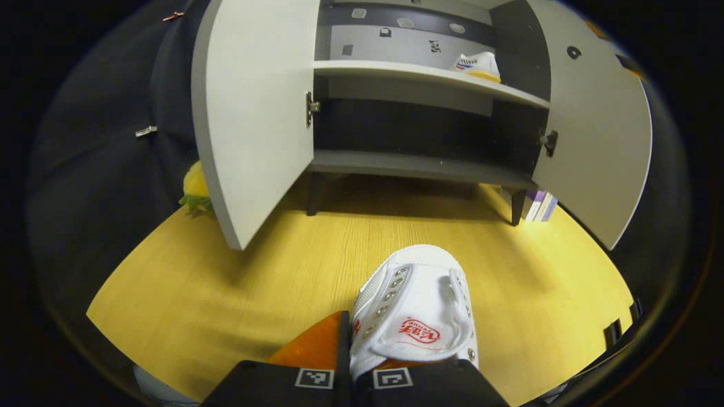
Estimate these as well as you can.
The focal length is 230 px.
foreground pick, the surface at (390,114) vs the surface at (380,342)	The surface at (380,342)
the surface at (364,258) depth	336 millimetres
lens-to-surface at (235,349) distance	171 millimetres
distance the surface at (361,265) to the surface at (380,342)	236 millimetres
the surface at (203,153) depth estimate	115 millimetres
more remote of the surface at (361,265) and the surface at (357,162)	The surface at (357,162)
